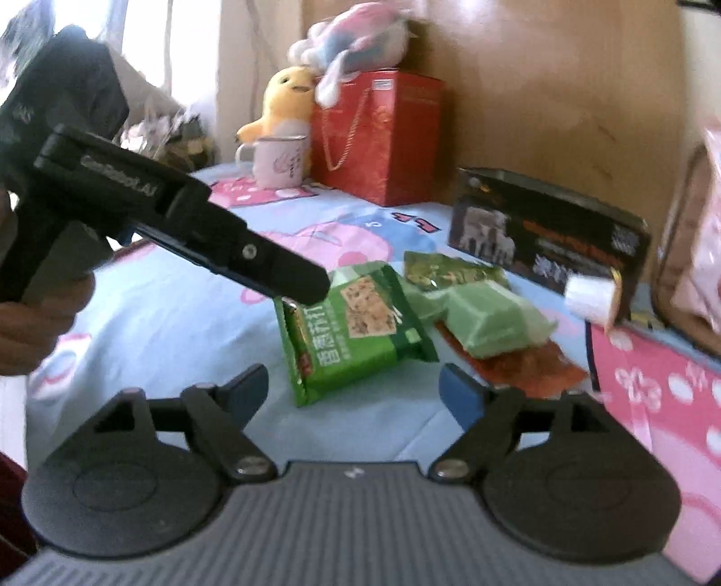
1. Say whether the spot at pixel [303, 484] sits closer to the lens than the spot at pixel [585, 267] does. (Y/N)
Y
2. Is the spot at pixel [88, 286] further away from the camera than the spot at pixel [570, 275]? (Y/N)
N
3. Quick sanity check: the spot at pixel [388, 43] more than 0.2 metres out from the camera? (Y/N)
Y
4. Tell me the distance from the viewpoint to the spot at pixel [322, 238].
0.342 metres
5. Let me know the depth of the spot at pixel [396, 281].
0.190 metres
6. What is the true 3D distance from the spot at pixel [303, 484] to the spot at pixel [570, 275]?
0.285 metres
